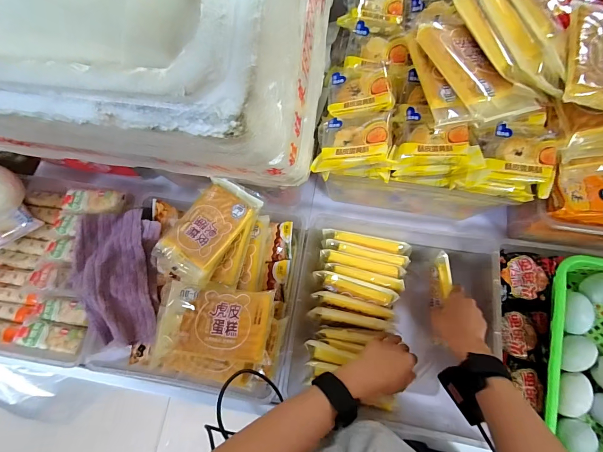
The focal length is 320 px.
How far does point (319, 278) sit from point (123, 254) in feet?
1.094

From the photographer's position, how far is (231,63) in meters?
0.170

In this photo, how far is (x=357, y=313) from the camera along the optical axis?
0.552 m

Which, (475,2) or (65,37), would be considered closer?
(65,37)

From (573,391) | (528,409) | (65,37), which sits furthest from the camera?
(573,391)

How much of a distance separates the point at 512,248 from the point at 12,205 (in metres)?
0.850

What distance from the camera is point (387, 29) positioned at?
44.7 cm

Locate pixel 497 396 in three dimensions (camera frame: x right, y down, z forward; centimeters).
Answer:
(22.3, 19.4, 36.4)

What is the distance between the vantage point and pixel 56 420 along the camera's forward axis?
0.851 m

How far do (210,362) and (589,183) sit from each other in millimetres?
565

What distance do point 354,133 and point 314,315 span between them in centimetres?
30.5

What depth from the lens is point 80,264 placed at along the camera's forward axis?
0.515 m

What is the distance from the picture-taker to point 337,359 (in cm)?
51.1

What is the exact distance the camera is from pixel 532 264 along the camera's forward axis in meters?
0.511

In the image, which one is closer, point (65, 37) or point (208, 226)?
point (65, 37)

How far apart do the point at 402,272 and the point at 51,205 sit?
682 mm

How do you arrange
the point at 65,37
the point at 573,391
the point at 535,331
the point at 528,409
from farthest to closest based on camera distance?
the point at 535,331
the point at 573,391
the point at 528,409
the point at 65,37

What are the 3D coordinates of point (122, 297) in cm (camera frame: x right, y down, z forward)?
(-28.1, 11.3, 50.4)

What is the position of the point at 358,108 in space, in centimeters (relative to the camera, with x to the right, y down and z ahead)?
(7.3, -15.2, 41.6)

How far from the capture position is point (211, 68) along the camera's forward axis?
165 mm

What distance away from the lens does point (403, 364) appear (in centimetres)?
43.5

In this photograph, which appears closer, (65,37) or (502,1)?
(65,37)

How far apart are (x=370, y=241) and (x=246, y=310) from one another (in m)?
0.253
